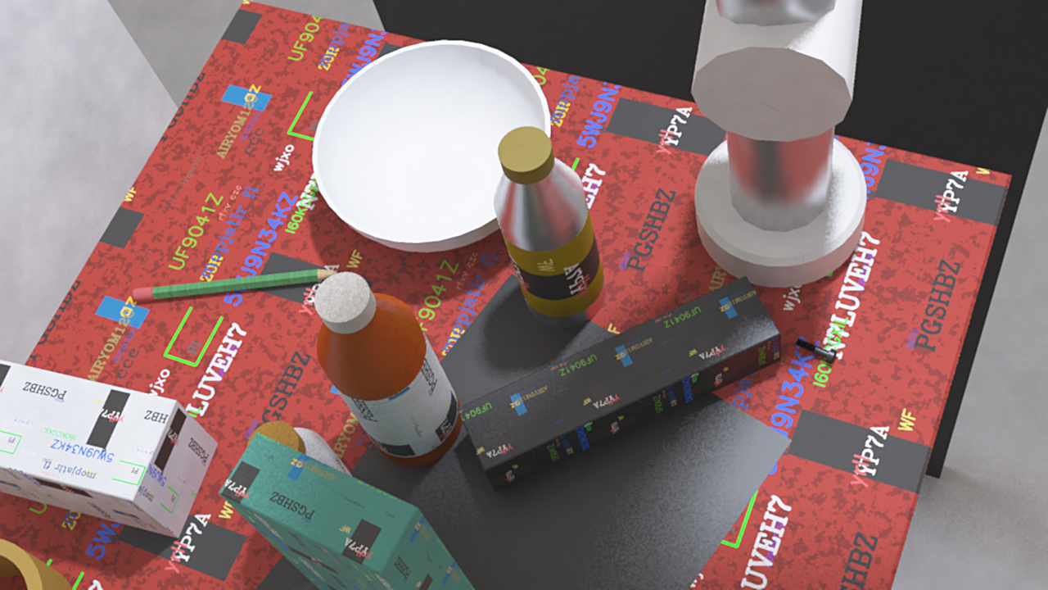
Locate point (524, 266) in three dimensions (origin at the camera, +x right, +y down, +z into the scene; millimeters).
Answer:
(0, -17, 806)

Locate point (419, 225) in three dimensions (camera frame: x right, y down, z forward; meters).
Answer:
(-0.071, -0.047, 0.916)

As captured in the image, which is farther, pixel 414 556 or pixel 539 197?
pixel 539 197

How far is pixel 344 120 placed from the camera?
3.027 ft

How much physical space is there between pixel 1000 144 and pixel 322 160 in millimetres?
555

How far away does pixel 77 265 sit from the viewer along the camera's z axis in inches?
48.16

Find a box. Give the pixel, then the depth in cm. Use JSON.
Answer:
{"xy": [100, 449], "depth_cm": 80.0}

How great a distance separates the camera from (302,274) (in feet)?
2.984

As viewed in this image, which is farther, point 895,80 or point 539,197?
point 895,80

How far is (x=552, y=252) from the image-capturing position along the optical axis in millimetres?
783

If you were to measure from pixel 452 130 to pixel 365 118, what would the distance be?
6.2cm

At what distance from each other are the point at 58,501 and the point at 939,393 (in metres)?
0.548

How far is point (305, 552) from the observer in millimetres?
689

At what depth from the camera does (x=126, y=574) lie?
0.836 metres

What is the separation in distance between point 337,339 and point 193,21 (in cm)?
173.7

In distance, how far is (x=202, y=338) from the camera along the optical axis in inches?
35.78

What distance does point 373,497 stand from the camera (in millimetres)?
643

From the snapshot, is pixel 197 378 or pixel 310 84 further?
pixel 310 84
